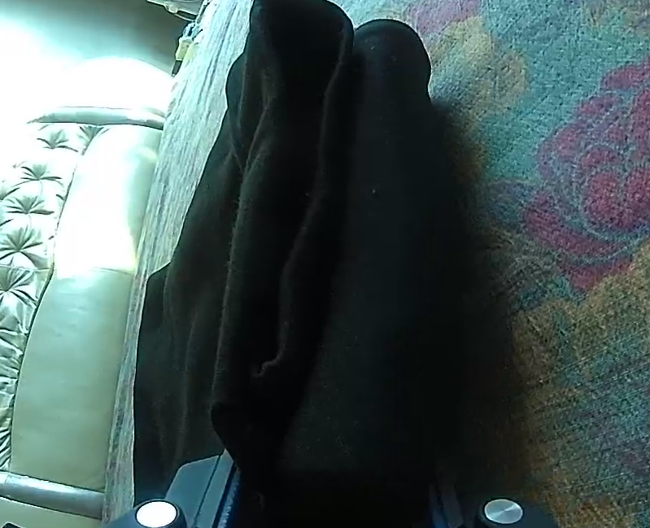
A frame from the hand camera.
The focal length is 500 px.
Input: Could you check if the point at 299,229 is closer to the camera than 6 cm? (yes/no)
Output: no
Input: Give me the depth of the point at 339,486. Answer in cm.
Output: about 9.3 cm
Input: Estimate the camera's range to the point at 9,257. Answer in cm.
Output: about 133.1 cm
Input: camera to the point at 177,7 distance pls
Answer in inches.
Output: about 96.4 in
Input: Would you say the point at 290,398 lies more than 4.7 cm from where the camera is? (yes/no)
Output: yes
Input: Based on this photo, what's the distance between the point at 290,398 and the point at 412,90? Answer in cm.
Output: about 9.7 cm
